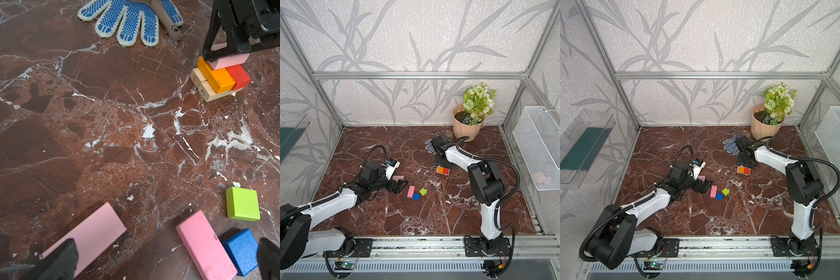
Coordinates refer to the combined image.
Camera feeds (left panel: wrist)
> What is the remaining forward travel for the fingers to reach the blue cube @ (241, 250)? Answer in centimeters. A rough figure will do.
5 cm
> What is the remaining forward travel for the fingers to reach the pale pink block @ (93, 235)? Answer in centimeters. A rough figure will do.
5 cm
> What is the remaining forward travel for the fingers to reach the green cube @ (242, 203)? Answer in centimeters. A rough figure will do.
9 cm
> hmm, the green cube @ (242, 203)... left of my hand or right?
right
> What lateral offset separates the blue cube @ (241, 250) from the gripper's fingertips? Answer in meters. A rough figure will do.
right 0.07 m
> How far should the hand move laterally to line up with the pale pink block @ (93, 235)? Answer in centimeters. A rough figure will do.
left 6 cm
